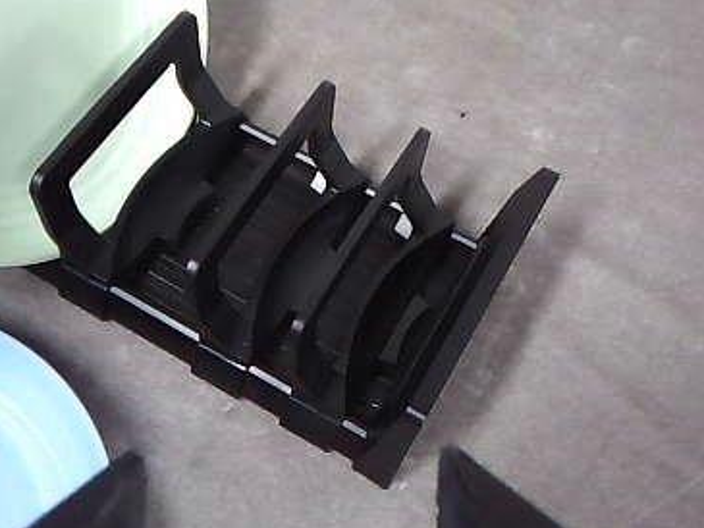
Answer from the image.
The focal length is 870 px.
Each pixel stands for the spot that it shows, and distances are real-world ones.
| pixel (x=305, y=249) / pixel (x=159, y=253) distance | 6.4 cm |
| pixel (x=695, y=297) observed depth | 40.8 cm |
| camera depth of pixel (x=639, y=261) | 41.4 cm |
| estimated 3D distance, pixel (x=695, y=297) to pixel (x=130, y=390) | 25.5 cm |
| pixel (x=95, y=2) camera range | 37.8 cm |
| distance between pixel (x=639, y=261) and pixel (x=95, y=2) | 27.3 cm |
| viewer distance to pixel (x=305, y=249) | 36.9 cm |
